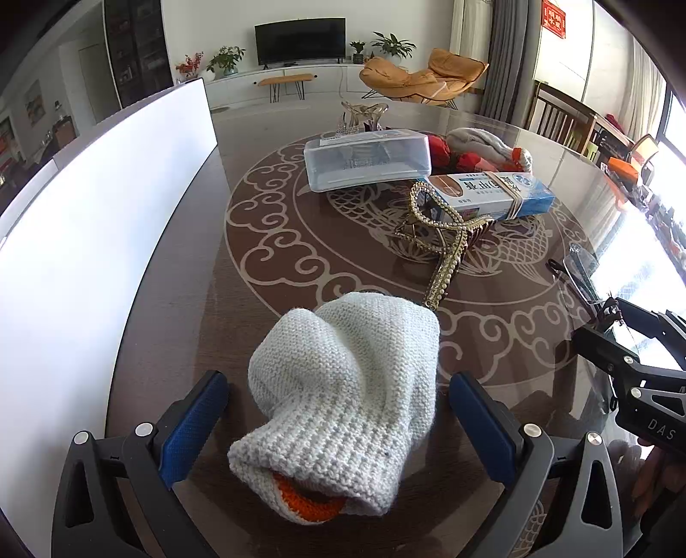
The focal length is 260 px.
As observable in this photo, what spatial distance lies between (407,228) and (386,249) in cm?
2.5

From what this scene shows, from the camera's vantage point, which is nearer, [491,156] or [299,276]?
[299,276]

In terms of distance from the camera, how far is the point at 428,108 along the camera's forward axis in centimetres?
39.8

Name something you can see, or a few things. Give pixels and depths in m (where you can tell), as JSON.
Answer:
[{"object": "white panel", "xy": [86, 241]}, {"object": "white knit glove", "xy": [343, 395], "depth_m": 0.077}, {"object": "blue-and-white box", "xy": [489, 195], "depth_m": 0.168}, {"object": "clear plastic container", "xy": [367, 161]}]

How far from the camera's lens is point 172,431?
0.066 meters

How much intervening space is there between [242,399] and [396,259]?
0.391 ft

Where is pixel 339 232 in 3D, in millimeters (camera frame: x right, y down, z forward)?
(2, -44, 174)

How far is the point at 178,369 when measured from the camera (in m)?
0.119

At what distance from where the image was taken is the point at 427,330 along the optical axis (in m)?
0.098

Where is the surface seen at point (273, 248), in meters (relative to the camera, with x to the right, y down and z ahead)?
(-0.041, -0.032, 0.166)

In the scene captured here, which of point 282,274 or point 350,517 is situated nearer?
point 350,517

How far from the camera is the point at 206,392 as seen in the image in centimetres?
9.1

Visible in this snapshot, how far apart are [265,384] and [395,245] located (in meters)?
0.121

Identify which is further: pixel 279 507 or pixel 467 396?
pixel 467 396

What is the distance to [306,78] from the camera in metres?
1.863

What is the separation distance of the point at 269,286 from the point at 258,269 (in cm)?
1.6

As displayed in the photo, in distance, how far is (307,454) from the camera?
61 millimetres

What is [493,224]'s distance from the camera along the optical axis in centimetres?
18.5
